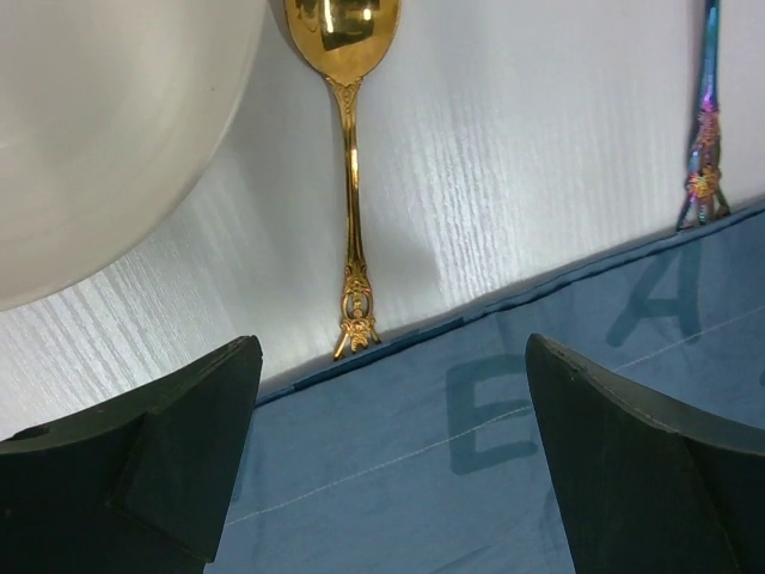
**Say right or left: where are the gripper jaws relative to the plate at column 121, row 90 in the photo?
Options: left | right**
right

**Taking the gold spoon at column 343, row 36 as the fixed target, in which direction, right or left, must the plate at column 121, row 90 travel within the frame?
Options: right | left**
right

